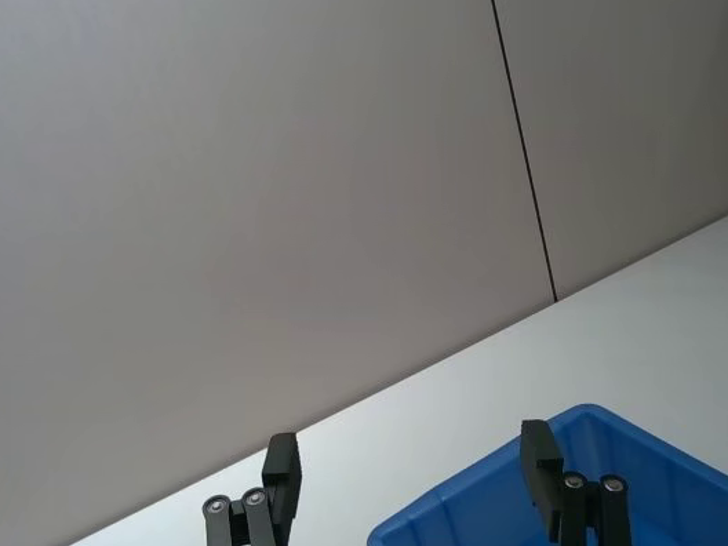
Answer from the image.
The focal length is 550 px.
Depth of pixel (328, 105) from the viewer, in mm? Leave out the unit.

531

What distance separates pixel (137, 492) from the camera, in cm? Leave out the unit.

53.7

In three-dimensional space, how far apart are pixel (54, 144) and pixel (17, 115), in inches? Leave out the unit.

1.3

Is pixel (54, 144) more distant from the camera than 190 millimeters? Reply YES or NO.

YES

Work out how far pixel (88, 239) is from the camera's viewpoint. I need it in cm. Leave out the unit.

47.9

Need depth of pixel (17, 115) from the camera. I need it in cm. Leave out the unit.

44.3

